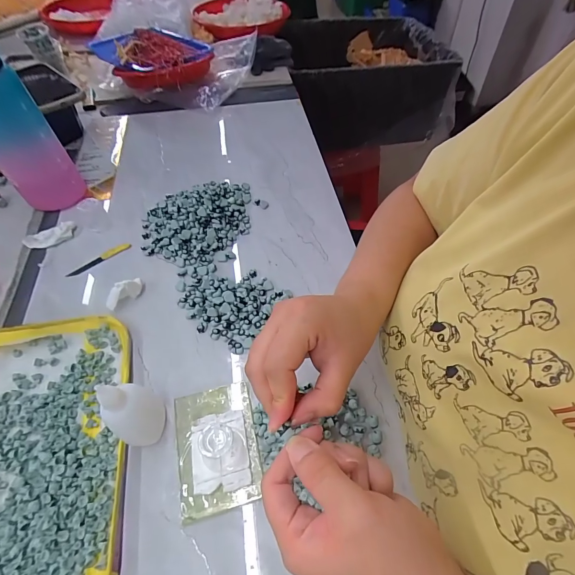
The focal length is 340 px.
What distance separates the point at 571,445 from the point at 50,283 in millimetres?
533

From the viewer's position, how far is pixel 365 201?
1.387m

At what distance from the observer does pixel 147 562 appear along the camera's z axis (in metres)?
0.261

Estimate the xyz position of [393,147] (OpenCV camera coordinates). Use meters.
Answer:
(0.364, -0.467, 1.137)

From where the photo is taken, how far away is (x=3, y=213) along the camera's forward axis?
0.527m

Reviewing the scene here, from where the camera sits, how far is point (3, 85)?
1.366 feet

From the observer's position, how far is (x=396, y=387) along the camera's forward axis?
0.833ft

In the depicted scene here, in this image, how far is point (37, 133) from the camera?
46.3cm

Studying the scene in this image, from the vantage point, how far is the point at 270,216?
0.494 m

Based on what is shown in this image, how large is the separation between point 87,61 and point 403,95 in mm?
813

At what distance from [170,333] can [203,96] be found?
51.6 centimetres

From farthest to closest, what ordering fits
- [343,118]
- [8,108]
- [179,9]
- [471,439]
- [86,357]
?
[343,118]
[179,9]
[8,108]
[86,357]
[471,439]

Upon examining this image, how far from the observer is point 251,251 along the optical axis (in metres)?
0.450

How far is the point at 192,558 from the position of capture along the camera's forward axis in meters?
0.258

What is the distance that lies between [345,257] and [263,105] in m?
0.426

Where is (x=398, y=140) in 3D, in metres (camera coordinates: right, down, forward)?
(0.376, -0.485, 1.122)

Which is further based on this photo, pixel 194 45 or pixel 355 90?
pixel 355 90

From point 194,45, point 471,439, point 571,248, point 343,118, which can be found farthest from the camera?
point 343,118

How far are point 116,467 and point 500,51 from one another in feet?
8.854

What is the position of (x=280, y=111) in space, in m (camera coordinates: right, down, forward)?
(-0.009, -0.339, 0.680)

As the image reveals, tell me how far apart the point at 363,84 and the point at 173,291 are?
851 millimetres

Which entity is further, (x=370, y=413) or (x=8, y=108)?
(x=8, y=108)

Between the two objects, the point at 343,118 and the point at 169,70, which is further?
the point at 343,118
